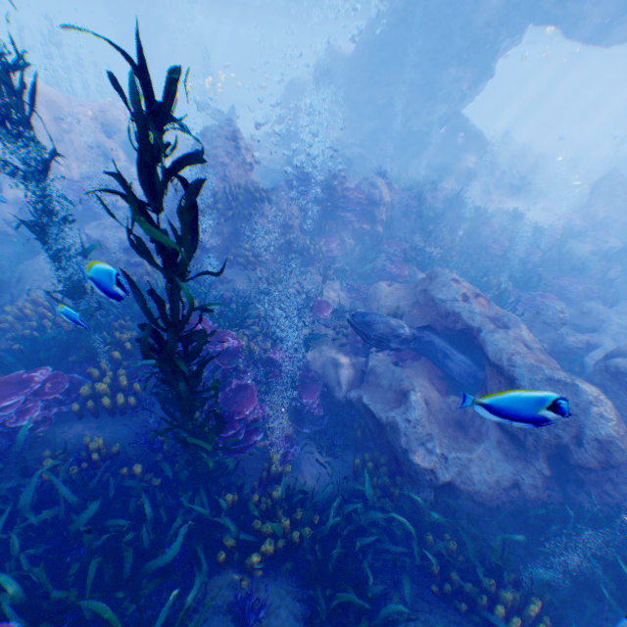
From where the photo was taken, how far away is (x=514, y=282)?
12633 millimetres

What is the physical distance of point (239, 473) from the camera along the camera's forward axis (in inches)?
249

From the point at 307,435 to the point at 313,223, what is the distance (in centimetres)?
792

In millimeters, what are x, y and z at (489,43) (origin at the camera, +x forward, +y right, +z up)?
(17359, 9738, 14945)

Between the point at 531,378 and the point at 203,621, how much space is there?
6728 millimetres

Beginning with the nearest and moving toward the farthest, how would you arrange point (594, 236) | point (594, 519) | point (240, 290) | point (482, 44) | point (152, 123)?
point (152, 123) → point (594, 519) → point (240, 290) → point (482, 44) → point (594, 236)

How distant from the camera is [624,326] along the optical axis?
39.3 feet

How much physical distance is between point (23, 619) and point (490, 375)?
8323 mm

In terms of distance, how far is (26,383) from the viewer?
5.87 metres

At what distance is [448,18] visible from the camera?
1836 centimetres

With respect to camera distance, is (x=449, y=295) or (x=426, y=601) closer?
(x=426, y=601)

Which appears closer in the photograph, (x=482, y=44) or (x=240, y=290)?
(x=240, y=290)

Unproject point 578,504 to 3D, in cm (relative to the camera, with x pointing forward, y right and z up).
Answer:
(621, 525, -378)

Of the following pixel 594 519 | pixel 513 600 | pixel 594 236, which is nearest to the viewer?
pixel 513 600

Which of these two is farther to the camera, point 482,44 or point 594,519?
point 482,44

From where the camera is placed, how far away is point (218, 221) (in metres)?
10.2

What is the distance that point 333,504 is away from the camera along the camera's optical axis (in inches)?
227

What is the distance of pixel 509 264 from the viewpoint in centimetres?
1380

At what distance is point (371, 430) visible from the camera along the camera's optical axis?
7543 millimetres

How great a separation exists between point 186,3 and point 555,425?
2290 inches

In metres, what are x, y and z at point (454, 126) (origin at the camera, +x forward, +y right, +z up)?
(21.28, 9.54, 12.67)

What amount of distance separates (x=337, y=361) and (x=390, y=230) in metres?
8.08

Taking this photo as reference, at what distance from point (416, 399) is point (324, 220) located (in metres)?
8.23
